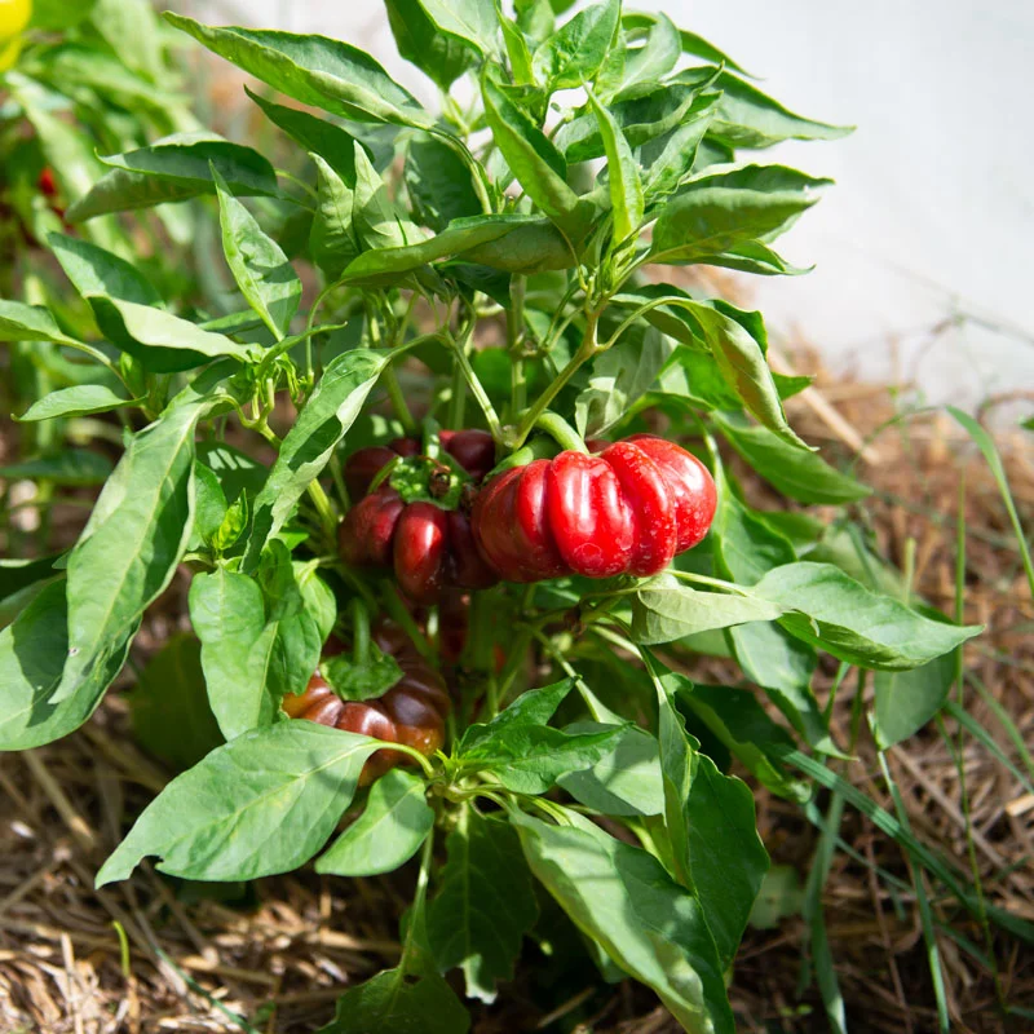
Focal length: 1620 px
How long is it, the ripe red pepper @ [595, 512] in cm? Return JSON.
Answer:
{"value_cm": 8}
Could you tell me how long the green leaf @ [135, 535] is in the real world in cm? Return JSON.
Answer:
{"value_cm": 11}
